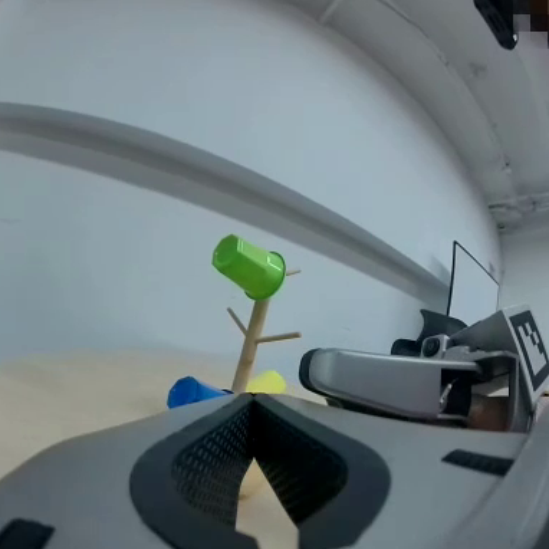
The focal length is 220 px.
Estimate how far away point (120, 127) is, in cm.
61.2
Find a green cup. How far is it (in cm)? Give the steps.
Position in the image: (259, 270)
Opposite edges: (223, 240), (279, 288)
Apparent span = √((279 - 223)² + (288 - 240)²) = 74 px
Real span ≈ 9.2 cm
Depth = focal length × real span / apparent span = 220 × 9.2 / 74 = 27.4 cm
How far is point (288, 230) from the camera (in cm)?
100.4
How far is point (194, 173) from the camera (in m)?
0.841
